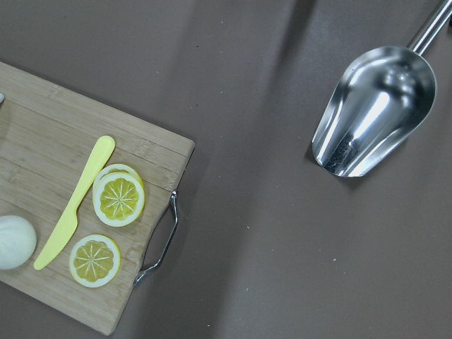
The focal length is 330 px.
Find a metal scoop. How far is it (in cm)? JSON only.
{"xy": [374, 113], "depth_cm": 35.4}
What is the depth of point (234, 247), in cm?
37.8
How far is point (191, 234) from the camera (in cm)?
38.4
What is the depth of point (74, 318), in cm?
37.0
